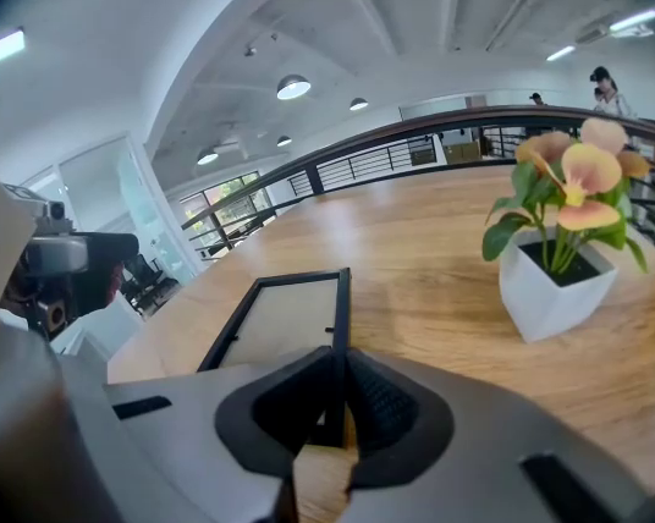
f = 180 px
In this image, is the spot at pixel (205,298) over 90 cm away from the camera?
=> No.
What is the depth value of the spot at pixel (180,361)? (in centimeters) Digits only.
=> 21.1
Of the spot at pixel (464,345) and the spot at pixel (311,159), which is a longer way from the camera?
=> spot at pixel (311,159)
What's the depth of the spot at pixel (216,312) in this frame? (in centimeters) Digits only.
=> 28.9
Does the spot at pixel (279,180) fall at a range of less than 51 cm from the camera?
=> No.
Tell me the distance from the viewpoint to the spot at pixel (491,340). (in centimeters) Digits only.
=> 10.9
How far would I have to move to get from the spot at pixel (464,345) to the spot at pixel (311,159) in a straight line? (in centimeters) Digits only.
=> 104.1
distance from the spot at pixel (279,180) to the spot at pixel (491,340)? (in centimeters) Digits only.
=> 124.4
